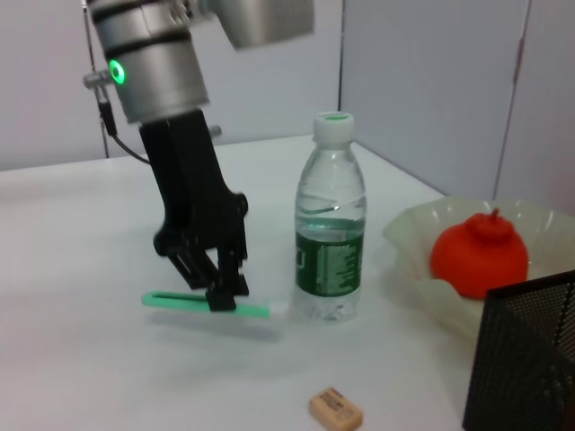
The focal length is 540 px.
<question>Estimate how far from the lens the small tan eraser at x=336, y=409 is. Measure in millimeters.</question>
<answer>370 millimeters</answer>
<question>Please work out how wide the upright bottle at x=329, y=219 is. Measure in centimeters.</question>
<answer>5.8 centimeters</answer>
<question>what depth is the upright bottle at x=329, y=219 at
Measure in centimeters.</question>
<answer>43.5 centimeters</answer>
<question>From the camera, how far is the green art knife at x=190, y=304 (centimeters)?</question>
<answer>43.3 centimeters</answer>
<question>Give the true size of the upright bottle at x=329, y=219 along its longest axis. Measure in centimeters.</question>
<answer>18.0 centimeters</answer>
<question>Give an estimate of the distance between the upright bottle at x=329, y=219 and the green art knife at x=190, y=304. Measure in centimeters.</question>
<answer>12.9 centimeters</answer>
